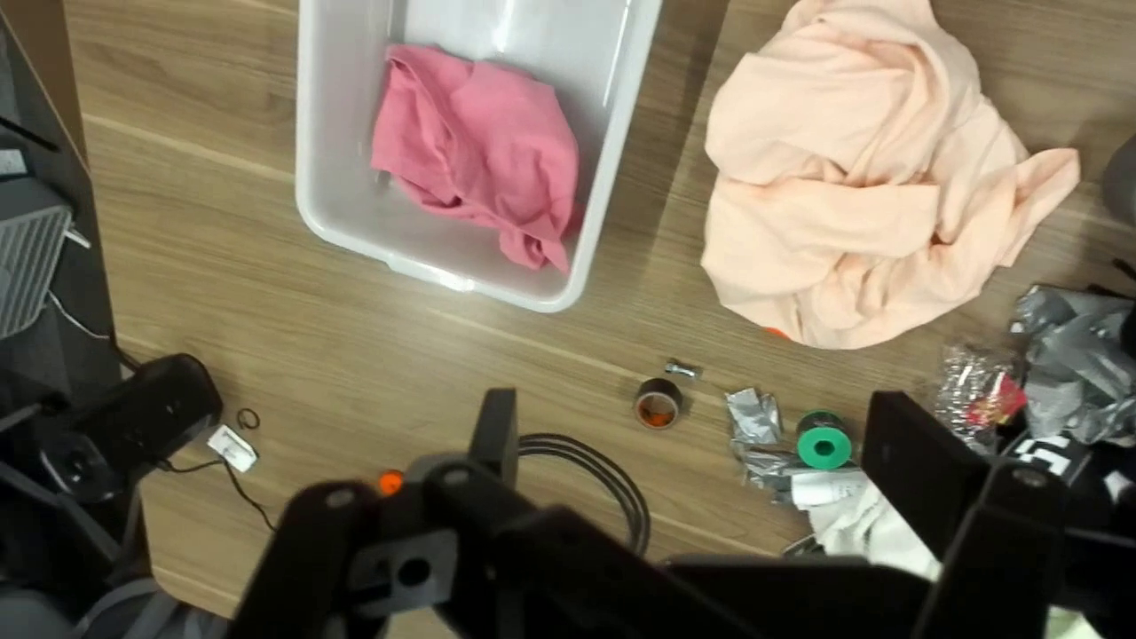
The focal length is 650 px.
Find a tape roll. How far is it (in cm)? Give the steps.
Location: (658, 403)
Opposite edges: (634, 403), (685, 403)
Size in the image = 685 - 634 = 51 px
True size: about 5.3 cm
Distance = focal length * true size / size in the image = 650 * 5.3 / 51 = 67.5 cm
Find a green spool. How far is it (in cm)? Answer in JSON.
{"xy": [824, 440], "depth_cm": 64.2}
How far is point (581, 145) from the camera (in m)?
0.587
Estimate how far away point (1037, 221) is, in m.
0.516
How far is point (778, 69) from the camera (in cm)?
48.8
